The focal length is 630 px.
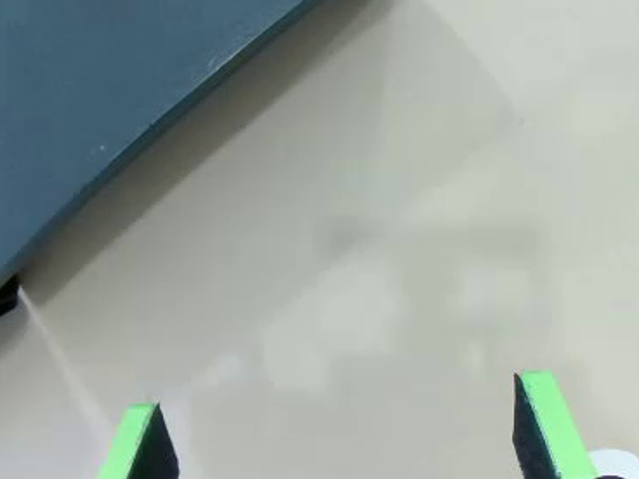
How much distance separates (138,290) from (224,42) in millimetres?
119

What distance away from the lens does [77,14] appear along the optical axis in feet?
0.649

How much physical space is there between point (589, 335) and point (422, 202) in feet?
0.278

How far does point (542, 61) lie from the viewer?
239 mm

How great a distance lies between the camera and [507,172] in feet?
0.784

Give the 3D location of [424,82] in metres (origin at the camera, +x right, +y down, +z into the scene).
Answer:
(0.042, -0.064, 0.248)

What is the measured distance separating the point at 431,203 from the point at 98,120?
0.129 metres

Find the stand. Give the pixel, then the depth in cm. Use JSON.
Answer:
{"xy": [70, 25], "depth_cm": 19.8}

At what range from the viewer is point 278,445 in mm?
248

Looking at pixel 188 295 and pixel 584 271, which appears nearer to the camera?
pixel 584 271

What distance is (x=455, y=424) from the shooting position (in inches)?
9.27

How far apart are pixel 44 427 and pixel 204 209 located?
5.12 inches

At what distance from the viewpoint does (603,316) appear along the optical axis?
22.8cm

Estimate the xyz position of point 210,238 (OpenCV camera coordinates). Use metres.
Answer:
(-0.045, 0.000, 0.260)

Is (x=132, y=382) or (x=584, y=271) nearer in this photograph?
(x=584, y=271)

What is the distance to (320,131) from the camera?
254mm

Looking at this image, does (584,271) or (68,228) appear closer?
(584,271)

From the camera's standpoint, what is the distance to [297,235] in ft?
0.829
